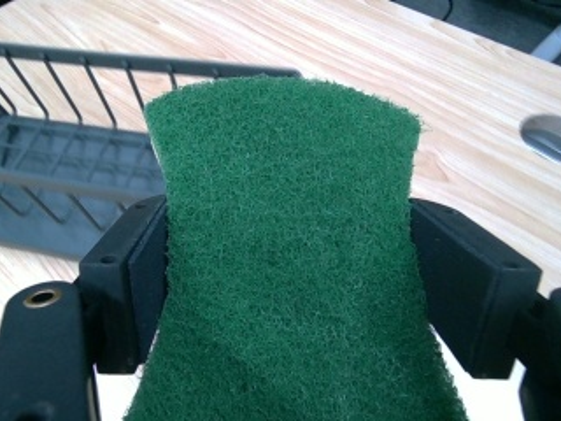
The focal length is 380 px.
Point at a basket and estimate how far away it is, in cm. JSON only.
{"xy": [21, 158], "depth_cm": 26.3}
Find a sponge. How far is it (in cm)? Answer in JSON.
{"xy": [295, 337], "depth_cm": 7.7}
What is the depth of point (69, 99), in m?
0.252
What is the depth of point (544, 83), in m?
0.326
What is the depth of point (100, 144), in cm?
26.7
